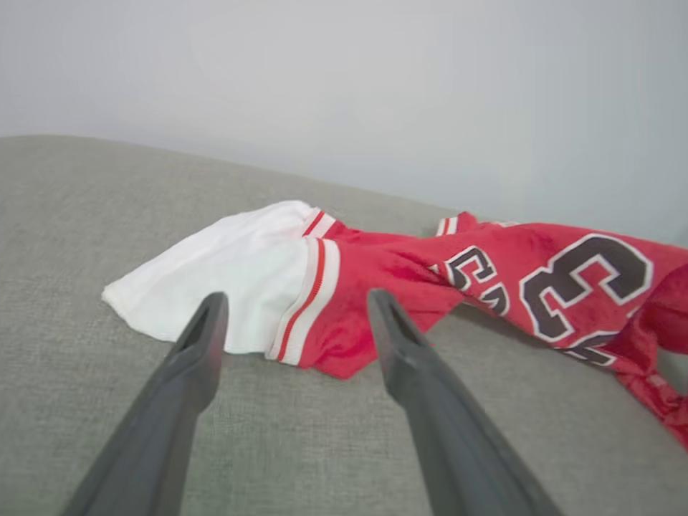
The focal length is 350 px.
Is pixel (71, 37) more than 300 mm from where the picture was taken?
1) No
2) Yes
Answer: 2
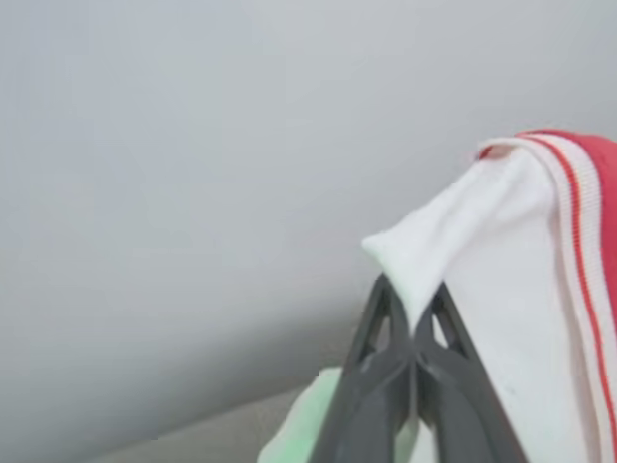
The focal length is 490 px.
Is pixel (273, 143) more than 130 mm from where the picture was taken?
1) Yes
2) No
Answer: 1
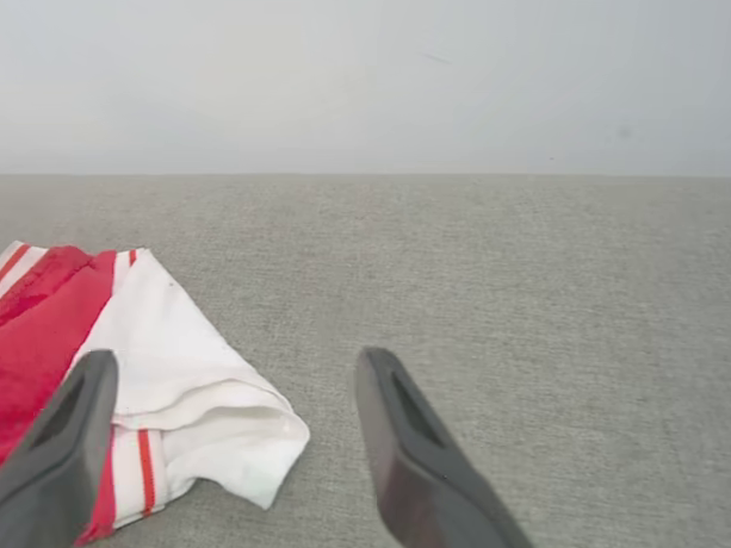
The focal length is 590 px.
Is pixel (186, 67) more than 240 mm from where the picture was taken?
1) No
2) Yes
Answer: 2
